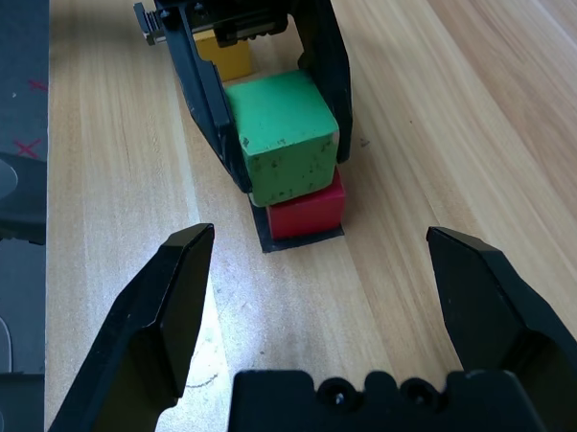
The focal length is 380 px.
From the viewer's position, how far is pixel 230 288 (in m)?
0.21

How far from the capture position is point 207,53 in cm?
26.1

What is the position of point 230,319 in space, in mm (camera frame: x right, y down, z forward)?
(-32, 57, 206)

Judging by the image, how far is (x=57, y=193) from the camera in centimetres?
23.9

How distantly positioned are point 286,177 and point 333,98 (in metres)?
0.04

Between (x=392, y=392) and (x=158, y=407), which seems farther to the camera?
(x=158, y=407)

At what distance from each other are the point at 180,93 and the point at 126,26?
92 mm

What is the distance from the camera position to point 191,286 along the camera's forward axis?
101 millimetres

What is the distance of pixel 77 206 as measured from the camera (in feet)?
0.77

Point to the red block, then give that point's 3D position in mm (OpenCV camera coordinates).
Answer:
[310, 208], at (11, -4, 202)

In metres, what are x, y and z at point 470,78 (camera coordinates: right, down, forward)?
(0.134, -0.102, 0.276)

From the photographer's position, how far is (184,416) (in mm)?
186

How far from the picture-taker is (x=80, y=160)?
0.25 m

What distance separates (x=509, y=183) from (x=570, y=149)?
5.1cm

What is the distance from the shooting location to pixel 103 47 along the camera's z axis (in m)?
0.30

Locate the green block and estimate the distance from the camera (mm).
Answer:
[280, 134], 162 mm

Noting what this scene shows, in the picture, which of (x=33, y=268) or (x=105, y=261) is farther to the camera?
(x=33, y=268)
